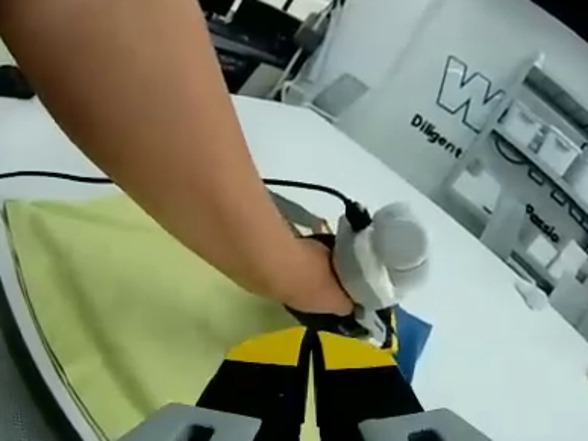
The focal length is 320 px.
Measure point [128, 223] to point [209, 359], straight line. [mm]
~161mm
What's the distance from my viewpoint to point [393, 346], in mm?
Close to 315mm.
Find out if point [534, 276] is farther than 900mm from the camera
yes
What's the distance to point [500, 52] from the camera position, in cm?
Roughly 201.9cm from the viewpoint.
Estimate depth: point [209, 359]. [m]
0.237m, roughly.
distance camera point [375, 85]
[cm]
Roughly 239.3cm.
